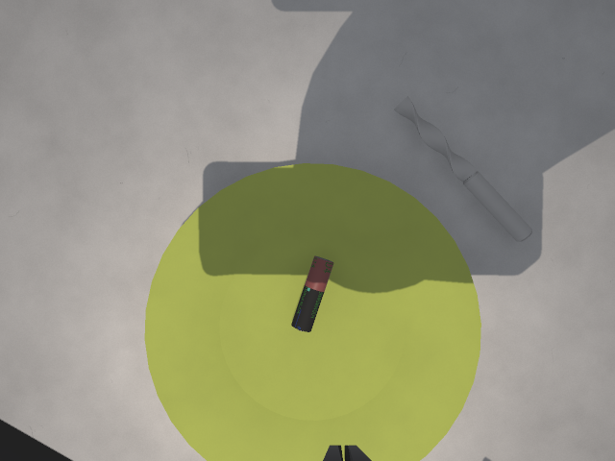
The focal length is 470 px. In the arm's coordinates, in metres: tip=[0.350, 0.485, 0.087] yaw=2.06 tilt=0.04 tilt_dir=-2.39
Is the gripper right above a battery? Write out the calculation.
Battery: pixel (312, 294)
Going straight down, the gripper lands at: (327, 331)
Error right in the picture ~ -0.011 m
Error up in the picture ~ 0.028 m
Picture right, in the arm's axes = (cos(yaw), sin(yaw)) = (cos(2.06), sin(2.06)) = (-0.470, 0.883)
Picture up, in the arm's axes = (-sin(yaw), cos(yaw)) = (-0.883, -0.470)
Move = error right * picture right + error up * picture up = -0.011 * (-0.470, 0.883) + 0.028 * (-0.883, -0.470) = (-0.020, -0.023) m
Goal = tip + move = (0.350, 0.485) + (-0.020, -0.023) = (0.330, 0.462) m
Distance to move = sqrt((-0.020)**2 + (-0.023)**2) = 0.030 m
Lined up (within 0.02 m)? 0.030 >= 0.02, so no
